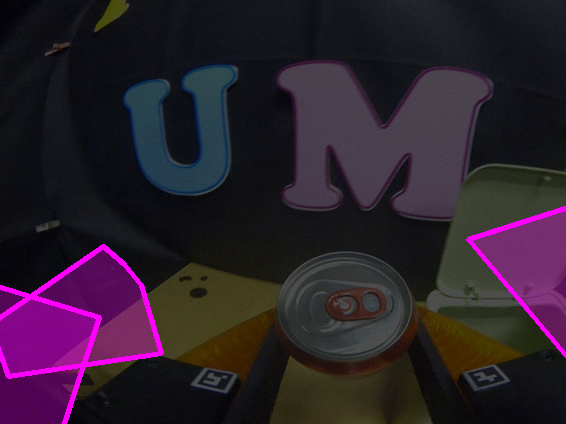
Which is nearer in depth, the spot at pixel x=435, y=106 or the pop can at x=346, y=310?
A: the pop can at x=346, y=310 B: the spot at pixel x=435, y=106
A
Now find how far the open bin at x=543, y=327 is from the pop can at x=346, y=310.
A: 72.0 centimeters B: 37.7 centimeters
B
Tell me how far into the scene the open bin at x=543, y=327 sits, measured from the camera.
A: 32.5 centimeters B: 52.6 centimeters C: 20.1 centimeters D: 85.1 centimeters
C
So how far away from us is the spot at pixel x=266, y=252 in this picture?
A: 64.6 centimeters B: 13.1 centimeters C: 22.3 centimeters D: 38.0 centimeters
A
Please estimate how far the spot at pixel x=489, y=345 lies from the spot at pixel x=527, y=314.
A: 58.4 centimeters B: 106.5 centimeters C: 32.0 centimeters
C
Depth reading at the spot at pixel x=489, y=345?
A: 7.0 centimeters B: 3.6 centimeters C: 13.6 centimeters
A
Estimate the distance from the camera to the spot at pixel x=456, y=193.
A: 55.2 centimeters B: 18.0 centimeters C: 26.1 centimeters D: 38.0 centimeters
D
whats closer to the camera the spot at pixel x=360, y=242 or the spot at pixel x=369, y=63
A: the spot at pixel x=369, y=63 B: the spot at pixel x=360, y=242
A
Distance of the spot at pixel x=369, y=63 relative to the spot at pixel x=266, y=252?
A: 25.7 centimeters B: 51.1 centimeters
B
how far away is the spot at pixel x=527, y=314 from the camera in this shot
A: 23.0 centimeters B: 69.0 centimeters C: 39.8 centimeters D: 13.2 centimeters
A
